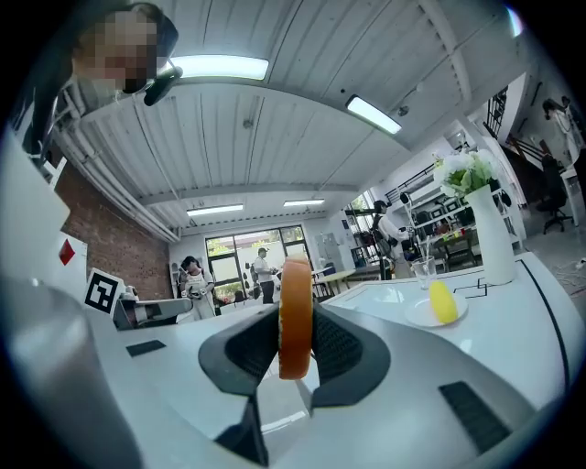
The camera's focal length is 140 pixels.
the surface at <363, 248> depth beyond the surface at <179, 197> ... 3.18 metres
real distance the surface at <179, 197> to the surface at <249, 240> ... 2.72 metres
Euclidean distance the surface at <367, 135> to the surface at <194, 134> ... 2.88 metres
the surface at <232, 184> distance from the surface at <240, 191> ... 0.24 metres
the surface at <194, 134> or the surface at <240, 191> in front ... The surface at <194, 134>
the surface at <249, 240> farther than the surface at <367, 135> by ... 2.54 metres
distance camera to the surface at <232, 184> ... 2.65 metres
